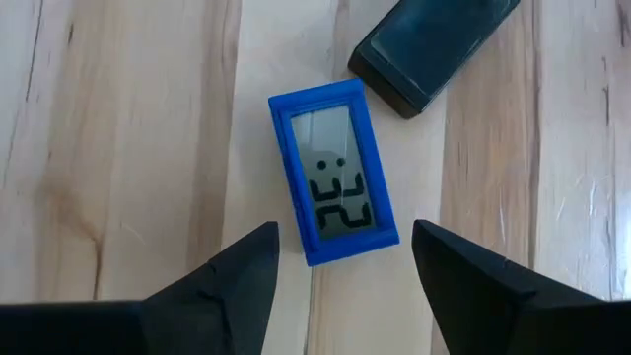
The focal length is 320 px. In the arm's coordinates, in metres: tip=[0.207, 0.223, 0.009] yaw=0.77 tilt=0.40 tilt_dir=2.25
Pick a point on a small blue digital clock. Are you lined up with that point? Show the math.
Small blue digital clock: at (320, 117)
Going straight down, the gripper lands at: (351, 230)
Error right in the picture ~ -0.011 m
Error up in the picture ~ 0.041 m
Picture right, in the arm's axes = (cos(yaw), sin(yaw)) = (cos(0.77), sin(0.77)) = (0.718, 0.696)
Picture up, in the arm's axes = (-sin(yaw), cos(yaw)) = (-0.696, 0.718)
Move = error right * picture right + error up * picture up = -0.011 * (0.718, 0.696) + 0.041 * (-0.696, 0.718) = (-0.036, 0.022) m
Target = tip + move = (0.207, 0.223) + (-0.036, 0.022) = (0.171, 0.245) m
Distance to move = sqrt((-0.036)**2 + 0.022**2) = 0.042 m
Lined up (within 0.02 m)? 0.042 >= 0.02, so no
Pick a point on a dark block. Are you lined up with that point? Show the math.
Dark block: at (410, 54)
Going straight down, the gripper lands at: (351, 230)
Error right in the picture ~ 0.022 m
Error up in the picture ~ 0.065 m
Picture right, in the arm's axes = (cos(yaw), sin(yaw)) = (cos(0.77), sin(0.77)) = (0.718, 0.696)
Picture up, in the arm's axes = (-sin(yaw), cos(yaw)) = (-0.696, 0.718)
Move = error right * picture right + error up * picture up = 0.022 * (0.718, 0.696) + 0.065 * (-0.696, 0.718) = (-0.029, 0.062) m
Target = tip + move = (0.207, 0.223) + (-0.029, 0.062) = (0.178, 0.285) m
Distance to move = sqrt((-0.029)**2 + 0.062**2) = 0.068 m
Lined up (within 0.02 m)? 0.068 >= 0.02, so no
